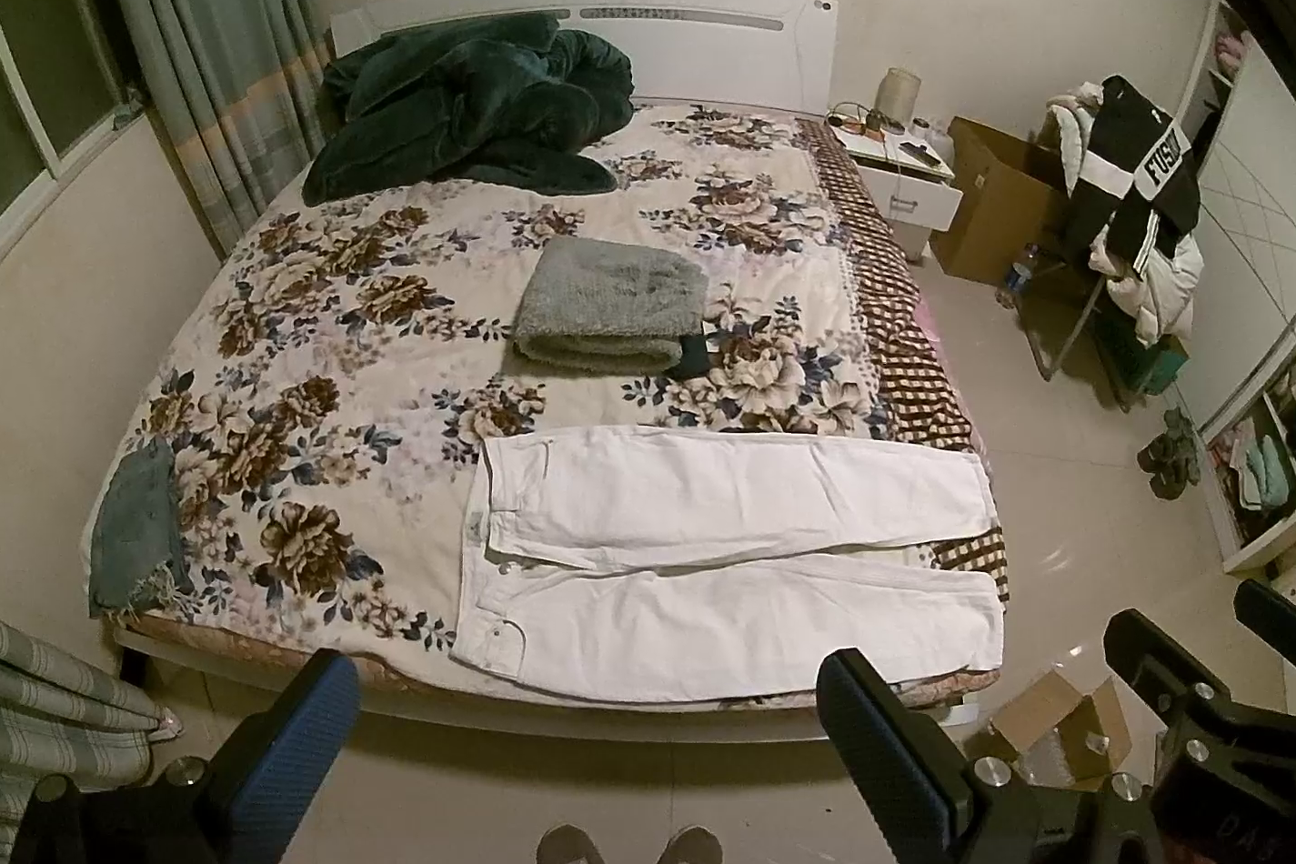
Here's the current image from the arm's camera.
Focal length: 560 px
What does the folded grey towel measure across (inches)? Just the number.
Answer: 11.5
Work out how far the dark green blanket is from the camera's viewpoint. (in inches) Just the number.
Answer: 44.6
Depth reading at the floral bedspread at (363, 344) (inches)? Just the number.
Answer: 38.7
